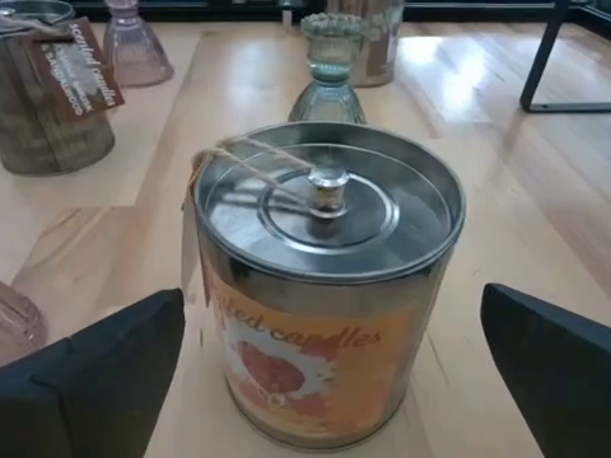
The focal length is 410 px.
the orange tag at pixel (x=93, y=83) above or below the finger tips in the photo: above
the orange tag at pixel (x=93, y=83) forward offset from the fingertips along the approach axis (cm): 16
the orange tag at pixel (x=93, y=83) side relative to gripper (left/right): left
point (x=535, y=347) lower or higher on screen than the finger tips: lower
